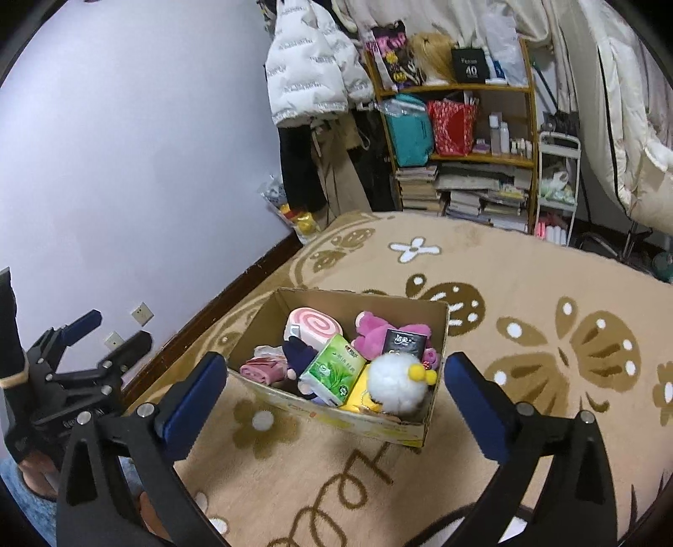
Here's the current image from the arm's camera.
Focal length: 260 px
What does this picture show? It shows black grippers near an open box of plush toys and other items on a patterned blanket in a cluttered room.
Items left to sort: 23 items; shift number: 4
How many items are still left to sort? There are 23 items left to sort.
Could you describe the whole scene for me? An open cardboard box filled with soft toys and other small items sits on a tan blanket with brown flower and butterfly-like patterns. Black gripper fingers with blue pads reach in from the bottom, and another gripper is visible at the left. Behind are a pale wall, hanging clothes and a wooden shelf crowded with bags, bottles and stacks of books or papers.
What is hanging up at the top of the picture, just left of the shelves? It is a white puffy jacket.
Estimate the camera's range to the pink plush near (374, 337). I'd say 30.6 cm.
